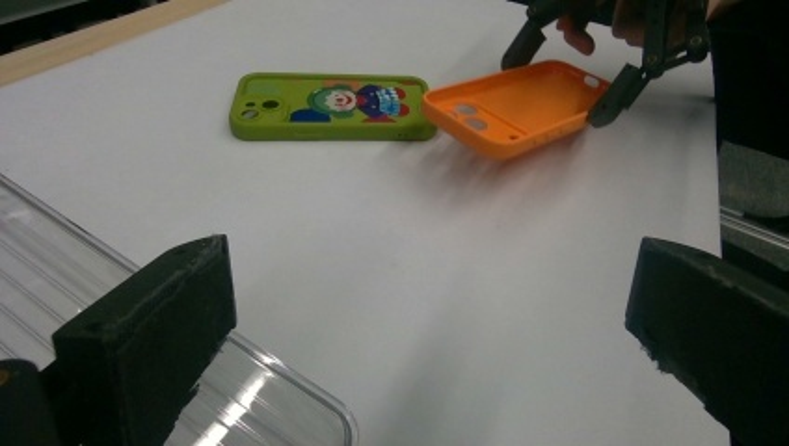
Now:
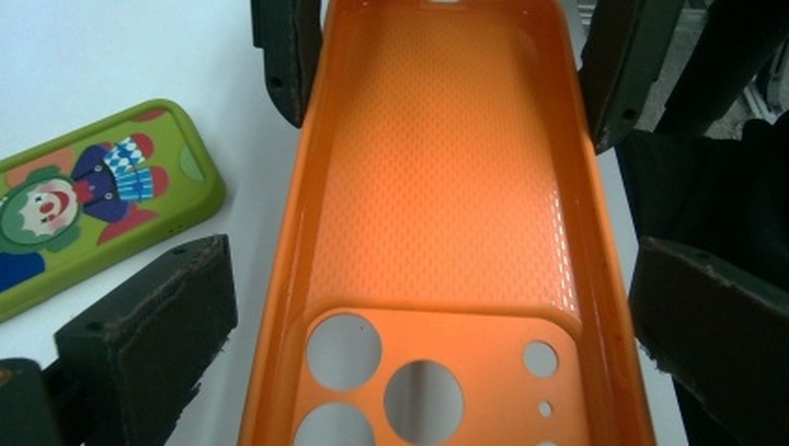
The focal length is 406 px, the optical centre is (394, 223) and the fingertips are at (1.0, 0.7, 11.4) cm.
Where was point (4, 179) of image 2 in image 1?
[322, 82]
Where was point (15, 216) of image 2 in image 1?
[323, 98]
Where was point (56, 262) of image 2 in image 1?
[337, 122]
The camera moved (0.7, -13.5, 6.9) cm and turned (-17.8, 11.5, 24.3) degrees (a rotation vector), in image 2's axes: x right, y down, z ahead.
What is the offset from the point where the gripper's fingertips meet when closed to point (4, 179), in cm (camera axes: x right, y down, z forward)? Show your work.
In image 1: (322, 82)
Lens distortion: small
Corrected for the turn = (322, 82) rotated by (17.8, -11.5, -24.3) degrees = (117, -21)
Parallax in y = -21 − 179 = -200 px
Pixels from centre = -21 − 223 = -244 px
Depth = (focal length × move down − pixels from centre × move ahead) ÷ parallax = (406 × (-13.5) − (-244) × 6.9) ÷ (-200) = (-5481 − (-1683.6)) ÷ (-200) = -3797.4 ÷ (-200) = 19.0 cm
Right of the camera ≈ -18.5 cm
Down from the camera ≈ -2.1 cm
From the fingertips = (right, down, depth) − fingertips = (-18.5, -2.1, 19.0) − (1.0, 0.7, 11.4) = (-19.5, -2.8, 7.6) cm
Would the fingertips close on that exact spot? no
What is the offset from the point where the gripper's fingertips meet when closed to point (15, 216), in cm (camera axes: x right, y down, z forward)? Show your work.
In image 1: (323, 98)
Lens distortion: small
Corrected for the turn = (323, 98) rotated by (17.8, -11.5, -24.3) degrees = (130, 0)
Parallax in y = 0 − 216 = -216 px
Pixels from centre = 0 − 223 = -223 px
Depth = (focal length × move down − pixels from centre × move ahead) ÷ parallax = (406 × (-13.5) − (-223) × 6.9) ÷ (-216) = (-5481 − (-1538.7)) ÷ (-216) = -3942.3 ÷ (-216) = 18.3 cm
Right of the camera ≈ -17.3 cm
Down from the camera ≈ -0.3 cm
From the fingertips = (right, down, depth) − fingertips = (-17.3, -0.3, 18.3) − (1.0, 0.7, 11.4) = (-18.3, -1.0, 6.9) cm
Would the fingertips close on that exact spot? no
